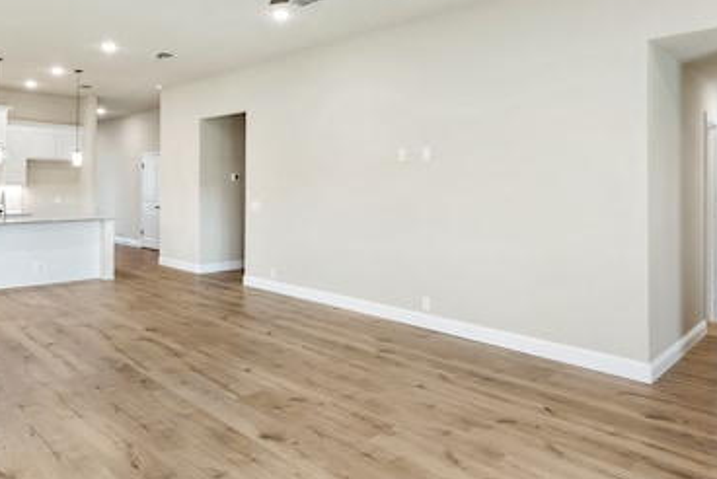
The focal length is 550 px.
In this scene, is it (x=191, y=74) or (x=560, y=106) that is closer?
(x=560, y=106)

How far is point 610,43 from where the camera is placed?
13.6 ft

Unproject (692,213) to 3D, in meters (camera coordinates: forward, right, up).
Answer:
(5.33, 2.90, 0.27)

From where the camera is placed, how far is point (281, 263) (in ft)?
22.5

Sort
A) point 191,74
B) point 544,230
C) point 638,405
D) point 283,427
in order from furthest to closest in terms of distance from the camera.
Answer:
point 191,74, point 544,230, point 638,405, point 283,427

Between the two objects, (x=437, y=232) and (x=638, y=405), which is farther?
(x=437, y=232)

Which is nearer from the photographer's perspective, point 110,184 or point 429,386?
point 429,386

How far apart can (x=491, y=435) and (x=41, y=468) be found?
2.33 meters

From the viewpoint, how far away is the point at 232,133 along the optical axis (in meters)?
8.50

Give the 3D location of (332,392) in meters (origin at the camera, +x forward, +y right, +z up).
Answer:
(3.77, -0.20, -0.99)

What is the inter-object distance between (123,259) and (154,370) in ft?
19.9

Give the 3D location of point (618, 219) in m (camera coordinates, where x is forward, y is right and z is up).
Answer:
(4.27, 1.83, 0.17)

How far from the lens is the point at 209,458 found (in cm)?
281

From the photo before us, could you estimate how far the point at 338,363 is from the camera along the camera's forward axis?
436 centimetres

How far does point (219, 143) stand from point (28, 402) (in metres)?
5.56

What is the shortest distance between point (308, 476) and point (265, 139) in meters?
4.90

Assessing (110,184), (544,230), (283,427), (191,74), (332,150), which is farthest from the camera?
(110,184)

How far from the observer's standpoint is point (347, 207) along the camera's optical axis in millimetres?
6030

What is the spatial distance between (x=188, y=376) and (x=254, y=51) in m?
3.96

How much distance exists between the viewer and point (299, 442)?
3.04m

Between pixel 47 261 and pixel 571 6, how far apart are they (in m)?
6.65

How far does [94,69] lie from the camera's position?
6972mm

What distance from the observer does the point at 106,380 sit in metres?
3.75
